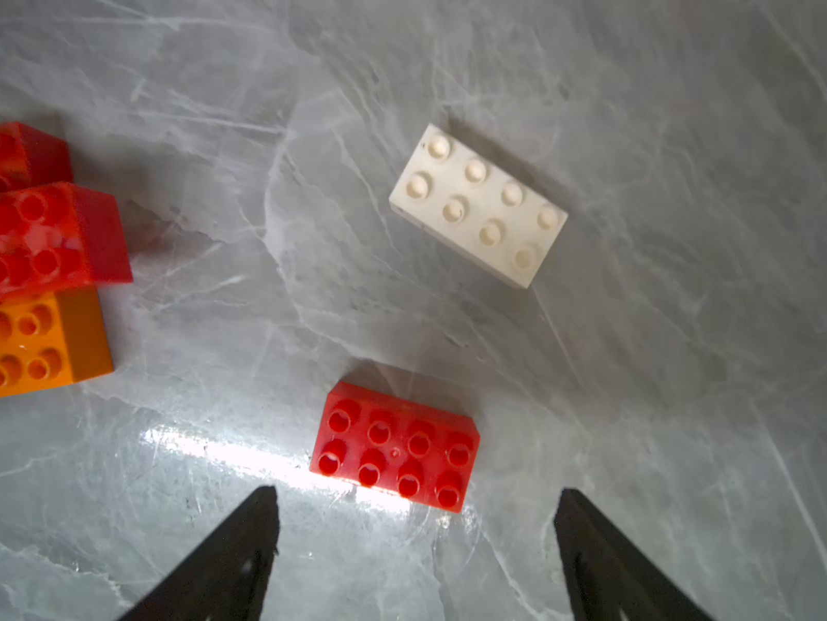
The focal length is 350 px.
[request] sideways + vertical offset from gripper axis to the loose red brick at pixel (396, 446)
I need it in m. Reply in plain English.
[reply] Go 0.010m to the left and 0.021m down.
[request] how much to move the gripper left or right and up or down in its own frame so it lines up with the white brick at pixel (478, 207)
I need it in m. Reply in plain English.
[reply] Move the gripper 0.022m to the right and 0.060m up.
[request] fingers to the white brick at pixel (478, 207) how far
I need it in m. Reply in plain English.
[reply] 0.098m, roughly.
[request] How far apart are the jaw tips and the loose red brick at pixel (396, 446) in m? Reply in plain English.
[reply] roughly 0.046m
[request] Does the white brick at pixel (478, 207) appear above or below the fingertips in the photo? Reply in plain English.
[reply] In the photo, the white brick at pixel (478, 207) is above the fingertips.
